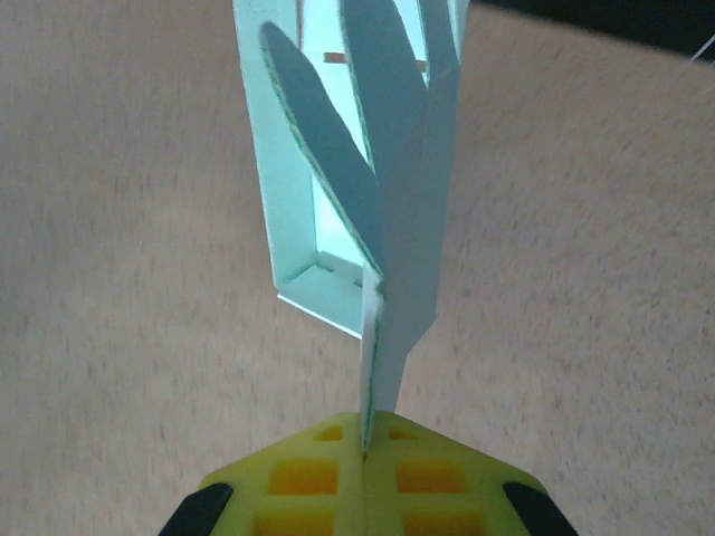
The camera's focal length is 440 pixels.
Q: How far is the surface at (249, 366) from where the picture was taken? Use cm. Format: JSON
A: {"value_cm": 32}
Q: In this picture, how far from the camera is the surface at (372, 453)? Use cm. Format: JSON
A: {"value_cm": 7}
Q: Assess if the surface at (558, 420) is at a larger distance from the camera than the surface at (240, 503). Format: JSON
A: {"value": true}
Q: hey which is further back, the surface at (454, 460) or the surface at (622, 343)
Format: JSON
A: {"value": "surface at (622, 343)"}
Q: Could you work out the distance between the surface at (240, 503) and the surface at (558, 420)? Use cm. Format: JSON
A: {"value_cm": 31}
